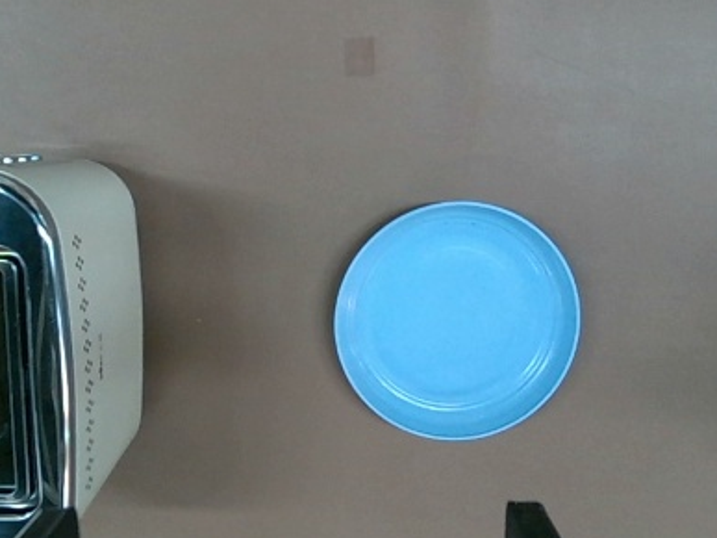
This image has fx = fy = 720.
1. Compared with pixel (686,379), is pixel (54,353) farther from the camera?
no
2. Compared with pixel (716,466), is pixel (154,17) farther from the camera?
no
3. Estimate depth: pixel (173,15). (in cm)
55.1cm
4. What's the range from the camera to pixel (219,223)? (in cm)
58.4cm
